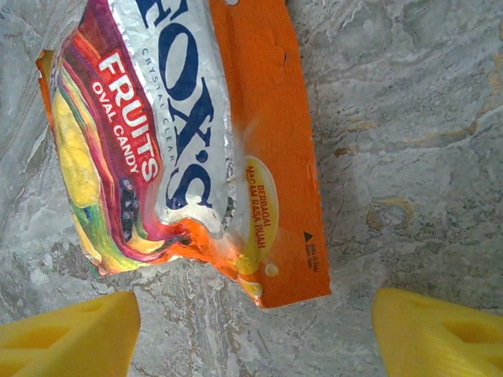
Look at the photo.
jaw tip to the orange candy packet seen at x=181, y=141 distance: 5 centimeters
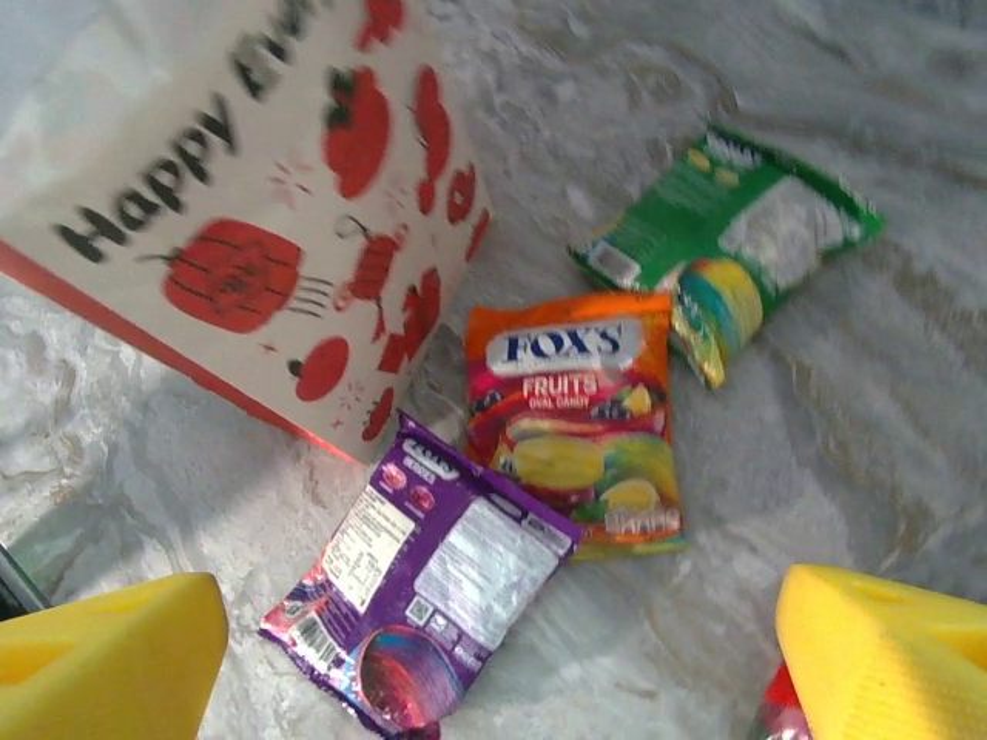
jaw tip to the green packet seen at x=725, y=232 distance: 33 centimeters
